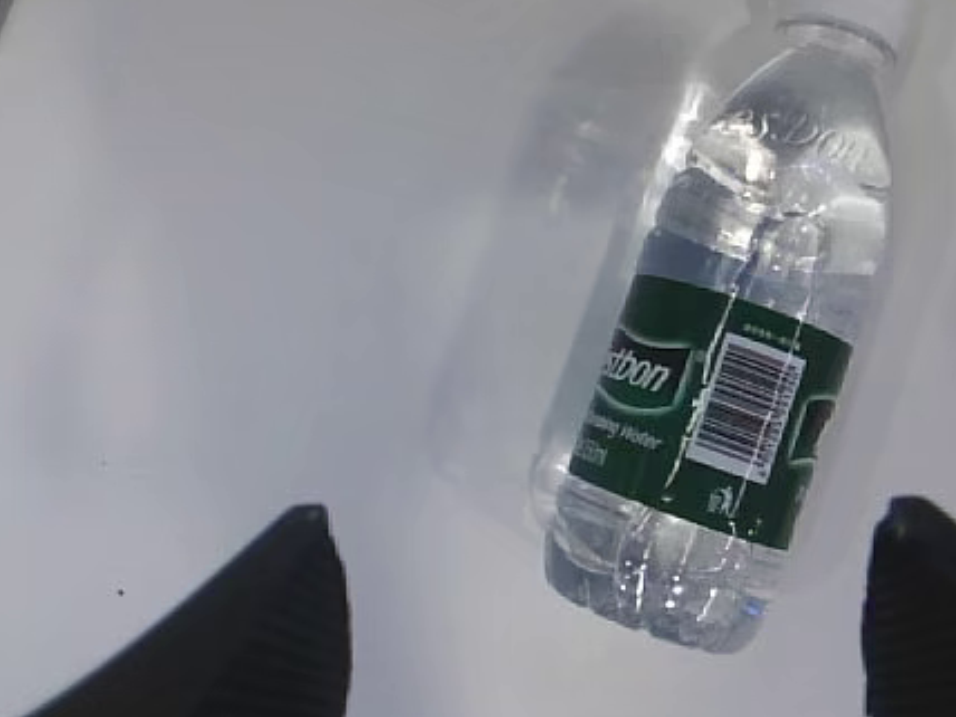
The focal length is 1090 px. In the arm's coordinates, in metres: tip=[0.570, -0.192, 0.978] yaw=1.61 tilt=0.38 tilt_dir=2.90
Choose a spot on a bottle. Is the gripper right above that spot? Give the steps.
Bottle: pixel (756, 347)
Where the gripper would land: (515, 355)
Gap right in the image ≈ 0.053 m
Gap up in the image ≈ 0.007 m
Image right, in the arm's axes = (cos(yaw), sin(yaw)) = (cos(1.61), sin(1.61)) = (-0.039, 0.999)
Image up, in the arm's axes = (-sin(yaw), cos(yaw)) = (-0.999, -0.039)
Move = gap right · image right + gap up · image up = 0.053 · (-0.039, 0.999) + 0.007 · (-0.999, -0.039) = (-0.009, 0.053) m
Target = tip + move = (0.570, -0.192) + (-0.009, 0.053) = (0.561, -0.139) m
Length of the move = √((-0.009)² + 0.053²) = 0.054 m
Lined up (within 0.02 m)? 0.054 ≥ 0.02, so no
